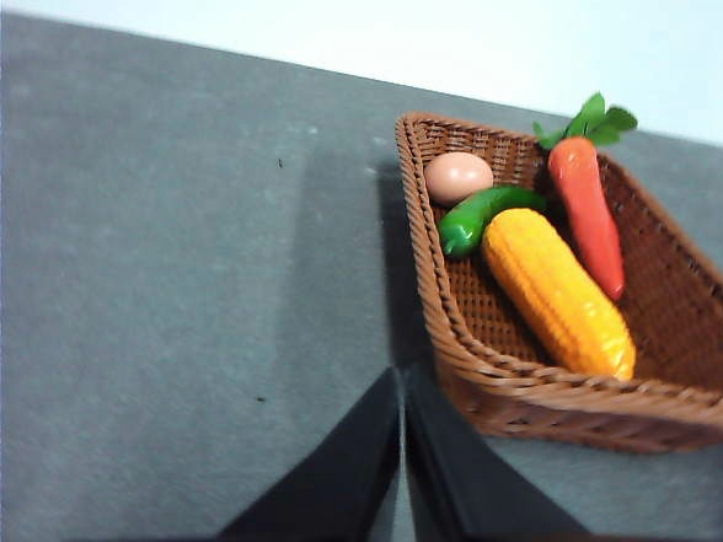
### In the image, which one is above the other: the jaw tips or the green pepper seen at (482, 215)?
The green pepper seen at (482, 215).

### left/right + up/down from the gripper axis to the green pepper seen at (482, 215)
5.3 centimetres right; 4.2 centimetres down.

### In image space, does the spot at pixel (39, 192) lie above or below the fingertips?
Above.

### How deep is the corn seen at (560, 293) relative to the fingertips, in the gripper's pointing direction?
~16.8 centimetres.

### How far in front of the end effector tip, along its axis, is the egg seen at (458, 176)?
~30.6 centimetres.

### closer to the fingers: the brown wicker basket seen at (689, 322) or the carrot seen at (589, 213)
The brown wicker basket.

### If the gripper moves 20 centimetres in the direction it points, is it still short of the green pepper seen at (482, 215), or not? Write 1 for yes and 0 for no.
1

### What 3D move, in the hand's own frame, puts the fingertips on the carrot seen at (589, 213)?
13.6 centimetres right; 4.9 centimetres down; 28.9 centimetres forward.

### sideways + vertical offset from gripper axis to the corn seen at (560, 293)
8.3 centimetres right; 5.7 centimetres down.

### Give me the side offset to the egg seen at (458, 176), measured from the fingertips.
4.0 centimetres right.

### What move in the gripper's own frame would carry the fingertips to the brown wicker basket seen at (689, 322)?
16.9 centimetres right; 8.8 centimetres down; 19.3 centimetres forward.

